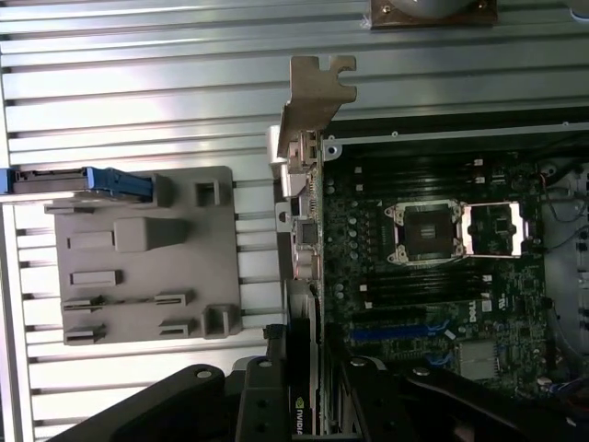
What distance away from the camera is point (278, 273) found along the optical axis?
45.2 centimetres

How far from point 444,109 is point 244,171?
0.865ft

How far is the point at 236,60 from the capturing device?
447 millimetres

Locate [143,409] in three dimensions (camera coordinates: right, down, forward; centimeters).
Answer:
(-3.5, 4.3, 8.3)

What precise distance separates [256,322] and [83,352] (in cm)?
22.1

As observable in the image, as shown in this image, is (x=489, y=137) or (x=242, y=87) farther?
(x=242, y=87)

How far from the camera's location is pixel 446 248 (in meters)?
0.43

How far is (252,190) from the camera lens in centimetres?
45.0

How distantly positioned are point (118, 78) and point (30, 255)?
24.6cm

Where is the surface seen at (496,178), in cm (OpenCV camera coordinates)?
(24.5, -5.7, 43.4)

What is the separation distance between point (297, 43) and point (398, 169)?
20.1cm

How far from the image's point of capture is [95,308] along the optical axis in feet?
1.40

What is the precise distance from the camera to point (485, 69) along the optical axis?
453 millimetres

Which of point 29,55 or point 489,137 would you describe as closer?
point 489,137

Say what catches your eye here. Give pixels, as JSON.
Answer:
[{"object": "gpu", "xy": [303, 240]}]

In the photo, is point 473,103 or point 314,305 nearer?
point 314,305

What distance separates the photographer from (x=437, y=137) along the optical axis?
284 millimetres

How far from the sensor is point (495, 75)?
45.3cm
